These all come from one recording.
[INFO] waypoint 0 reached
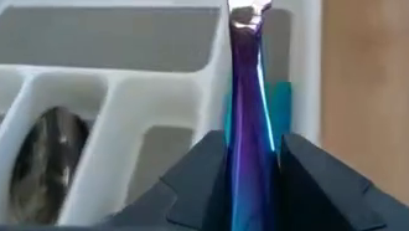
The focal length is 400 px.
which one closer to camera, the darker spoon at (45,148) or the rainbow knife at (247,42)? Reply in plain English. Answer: The rainbow knife, I think.
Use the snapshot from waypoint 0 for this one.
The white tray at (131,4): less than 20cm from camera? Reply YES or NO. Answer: NO
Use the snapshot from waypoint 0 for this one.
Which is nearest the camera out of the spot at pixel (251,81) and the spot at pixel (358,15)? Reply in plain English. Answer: The closer one is the spot at pixel (251,81).
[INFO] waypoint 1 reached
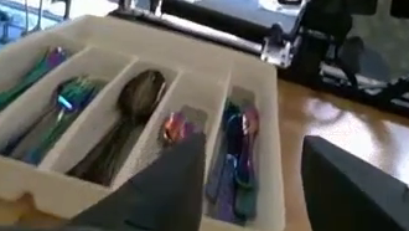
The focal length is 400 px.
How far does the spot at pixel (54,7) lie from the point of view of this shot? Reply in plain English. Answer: Around 334cm.
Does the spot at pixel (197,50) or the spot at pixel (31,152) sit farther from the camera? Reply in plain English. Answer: The more distant is the spot at pixel (197,50).
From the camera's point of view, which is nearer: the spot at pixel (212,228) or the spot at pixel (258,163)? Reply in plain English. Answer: The spot at pixel (212,228) is the nearer one.
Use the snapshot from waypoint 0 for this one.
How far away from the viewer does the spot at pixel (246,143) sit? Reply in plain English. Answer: Roughly 9cm from the viewpoint.
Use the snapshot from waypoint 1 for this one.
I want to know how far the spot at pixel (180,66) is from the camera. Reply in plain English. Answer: The camera is 55cm from the spot at pixel (180,66).
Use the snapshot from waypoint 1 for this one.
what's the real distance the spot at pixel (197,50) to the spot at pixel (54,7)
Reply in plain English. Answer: They're about 315cm apart.
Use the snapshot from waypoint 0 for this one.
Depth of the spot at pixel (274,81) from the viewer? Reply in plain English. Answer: 28cm or so.
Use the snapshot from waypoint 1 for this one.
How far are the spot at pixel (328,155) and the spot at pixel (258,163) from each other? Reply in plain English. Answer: They're about 31cm apart.
